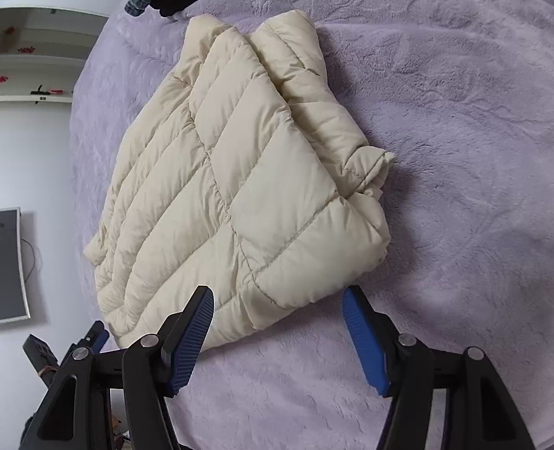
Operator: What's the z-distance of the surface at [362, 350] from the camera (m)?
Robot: 0.085
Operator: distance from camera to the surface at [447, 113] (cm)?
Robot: 11.7
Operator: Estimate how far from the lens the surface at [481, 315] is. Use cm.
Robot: 10.9
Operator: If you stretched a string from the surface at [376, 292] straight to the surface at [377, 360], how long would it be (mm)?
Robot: 83
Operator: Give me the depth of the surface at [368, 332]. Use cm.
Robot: 8.2
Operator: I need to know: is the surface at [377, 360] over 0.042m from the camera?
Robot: yes
